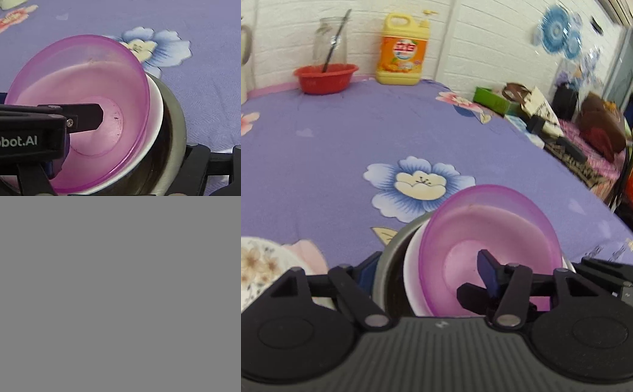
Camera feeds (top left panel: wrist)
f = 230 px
Kindly provide the distance between pixel (149, 45) and pixel (203, 49). Give it in cm. Roughly is fine. Leave out the unit. 7
Next, the distance between pixel (178, 89) and pixel (169, 35). Give it in cm. Roughly is fine. Leave out the unit. 10
How far is pixel (149, 45) from me, looking through this camera? Give it in cm. Roughly is fine. Leave out the unit. 28
How far are pixel (63, 110) and pixel (215, 135) from each other? Give it in cm. Roughly is fine. Leave out the unit. 12
Estimate how far from the lens pixel (88, 75) is. Give it in cm. Roughly is fine. Leave out the unit. 15
Tell me how far into the scene pixel (178, 89) sits, measured from the camera. Give it in cm. Roughly is fine. Leave out the unit. 21
Estimate the camera's range to pixel (215, 135). Give it in cm. Roughly is fine. Leave out the unit. 17
